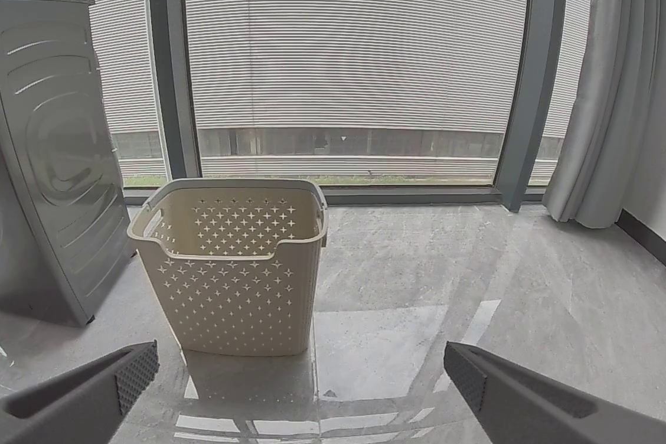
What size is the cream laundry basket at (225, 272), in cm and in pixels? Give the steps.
Real size ≈ 41.4 cm
Endpoints: (224, 353), (228, 179)
Apparent size = √((228 - 224)² + (353 - 179)²) = 174 px
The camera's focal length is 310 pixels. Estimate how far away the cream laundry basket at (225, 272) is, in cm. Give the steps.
Distance = focal length · real size / apparent size = 310 · 41.4 / 174 = 73.8 cm
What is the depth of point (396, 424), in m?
0.511
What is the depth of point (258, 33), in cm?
109.6
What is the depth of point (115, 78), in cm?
114.9
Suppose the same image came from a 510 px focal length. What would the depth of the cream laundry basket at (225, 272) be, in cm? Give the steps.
Distance = focal length · real size / apparent size = 510 · 41.4 / 174 = 121.3 cm
